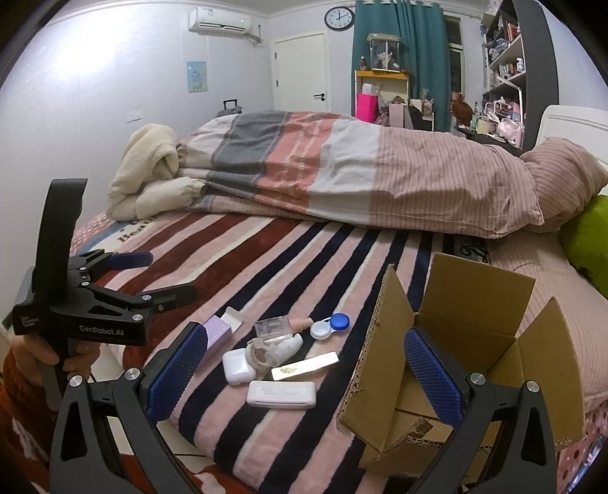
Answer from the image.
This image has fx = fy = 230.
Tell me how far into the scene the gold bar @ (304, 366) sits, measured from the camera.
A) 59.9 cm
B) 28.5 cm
B)
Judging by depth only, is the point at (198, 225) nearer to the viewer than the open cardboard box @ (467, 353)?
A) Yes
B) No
B)
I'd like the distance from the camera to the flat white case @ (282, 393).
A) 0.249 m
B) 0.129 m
A)
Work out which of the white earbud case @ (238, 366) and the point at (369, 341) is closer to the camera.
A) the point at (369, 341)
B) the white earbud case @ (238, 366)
A)
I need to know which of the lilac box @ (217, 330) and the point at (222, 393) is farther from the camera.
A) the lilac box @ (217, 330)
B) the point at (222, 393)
A)
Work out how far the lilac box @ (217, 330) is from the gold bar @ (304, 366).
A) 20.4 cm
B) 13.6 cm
B)
